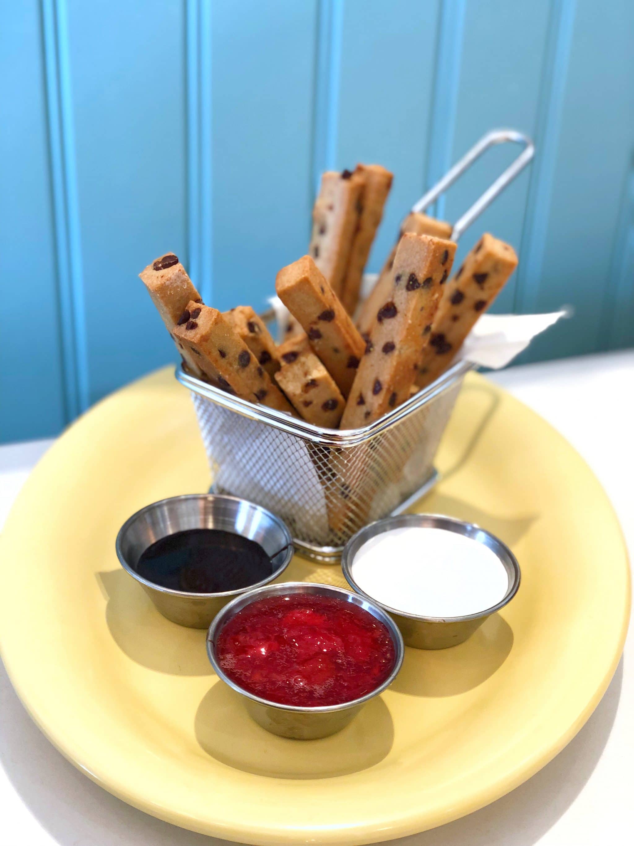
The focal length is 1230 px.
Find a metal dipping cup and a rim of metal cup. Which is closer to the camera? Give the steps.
Metal dipping cup: pixel (300, 714), depth ≈ 37.2 cm
Rim of metal cup: pixel (302, 589), depth ≈ 42.2 cm
Comparison: 37.2 < 42.2
Closer to the camera: metal dipping cup
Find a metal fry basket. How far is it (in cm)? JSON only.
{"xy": [338, 458], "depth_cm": 45.9}
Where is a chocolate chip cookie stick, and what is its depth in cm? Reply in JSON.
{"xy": [400, 330], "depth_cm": 45.3}
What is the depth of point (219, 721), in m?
0.398
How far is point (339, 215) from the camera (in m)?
0.520
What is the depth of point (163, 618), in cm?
44.0
